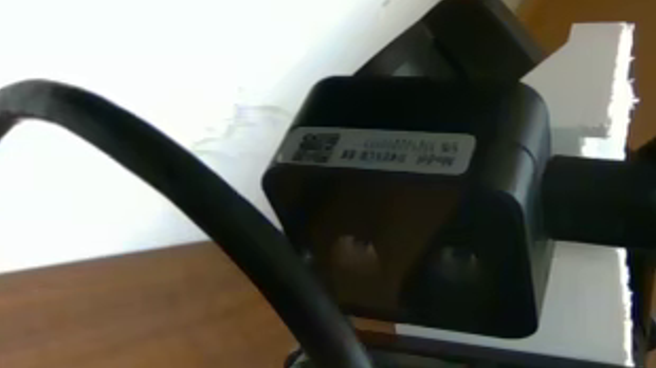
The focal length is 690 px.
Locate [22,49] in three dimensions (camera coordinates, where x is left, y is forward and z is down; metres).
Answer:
(0.209, 0.510, -0.092)

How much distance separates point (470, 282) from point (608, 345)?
2.02 inches

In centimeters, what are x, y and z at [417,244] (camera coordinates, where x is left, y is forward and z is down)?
(-1.6, 11.8, 1.1)

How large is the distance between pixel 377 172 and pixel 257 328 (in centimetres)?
66.8

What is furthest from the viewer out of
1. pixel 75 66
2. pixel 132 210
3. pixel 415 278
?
pixel 132 210

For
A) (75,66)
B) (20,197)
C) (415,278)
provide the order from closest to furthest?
(415,278)
(75,66)
(20,197)

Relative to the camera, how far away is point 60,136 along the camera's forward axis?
585 millimetres

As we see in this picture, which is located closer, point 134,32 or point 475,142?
point 475,142

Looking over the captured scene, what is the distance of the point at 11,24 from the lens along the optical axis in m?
0.492

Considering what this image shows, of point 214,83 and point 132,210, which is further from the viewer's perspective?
point 132,210

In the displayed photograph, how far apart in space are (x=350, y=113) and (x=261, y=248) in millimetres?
46

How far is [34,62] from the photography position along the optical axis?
52.4 centimetres

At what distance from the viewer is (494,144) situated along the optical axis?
0.105 meters

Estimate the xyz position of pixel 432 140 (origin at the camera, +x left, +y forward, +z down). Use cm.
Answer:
(-1.7, 10.9, -0.7)

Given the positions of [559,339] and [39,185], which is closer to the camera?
[559,339]

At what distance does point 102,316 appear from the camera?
2.178ft

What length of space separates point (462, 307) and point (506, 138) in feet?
0.127

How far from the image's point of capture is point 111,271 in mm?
717

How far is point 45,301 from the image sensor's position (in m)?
0.645

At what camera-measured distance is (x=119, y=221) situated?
70.7 cm

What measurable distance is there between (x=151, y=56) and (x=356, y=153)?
1.668 ft

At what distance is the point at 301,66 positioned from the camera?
729mm
